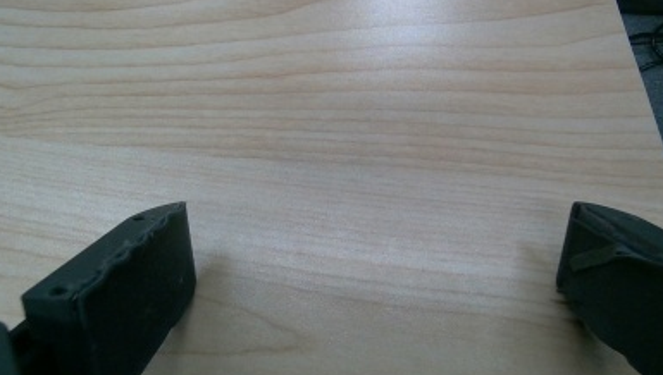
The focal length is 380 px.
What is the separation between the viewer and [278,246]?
102 mm

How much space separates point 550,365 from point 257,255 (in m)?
0.077

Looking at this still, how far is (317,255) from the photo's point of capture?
10.0 cm

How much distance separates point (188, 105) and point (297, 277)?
68 millimetres

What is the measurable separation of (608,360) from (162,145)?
0.134 metres

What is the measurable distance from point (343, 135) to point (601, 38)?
4.06 inches

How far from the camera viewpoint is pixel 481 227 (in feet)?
0.334

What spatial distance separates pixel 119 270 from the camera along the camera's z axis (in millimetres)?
62

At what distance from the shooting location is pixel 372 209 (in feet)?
0.346

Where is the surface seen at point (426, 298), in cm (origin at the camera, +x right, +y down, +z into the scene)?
(2.4, 2.8, 9.4)

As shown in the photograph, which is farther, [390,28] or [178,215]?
[390,28]

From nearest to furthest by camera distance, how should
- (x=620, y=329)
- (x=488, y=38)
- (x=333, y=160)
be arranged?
(x=620, y=329) < (x=333, y=160) < (x=488, y=38)

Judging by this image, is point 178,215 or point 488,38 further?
point 488,38

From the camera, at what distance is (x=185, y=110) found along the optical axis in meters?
0.123

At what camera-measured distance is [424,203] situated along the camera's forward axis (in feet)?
0.347

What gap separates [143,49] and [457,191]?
0.390 feet

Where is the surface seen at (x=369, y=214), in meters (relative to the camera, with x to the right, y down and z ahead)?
(0.011, 0.007, 0.105)

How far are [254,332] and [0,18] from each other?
0.154 meters

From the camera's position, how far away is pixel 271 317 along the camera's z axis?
0.306ft

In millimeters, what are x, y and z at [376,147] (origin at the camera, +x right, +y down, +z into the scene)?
(14, -12, 115)

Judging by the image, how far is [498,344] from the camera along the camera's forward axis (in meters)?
0.088

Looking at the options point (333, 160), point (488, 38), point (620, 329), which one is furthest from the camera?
point (488, 38)

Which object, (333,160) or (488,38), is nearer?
(333,160)
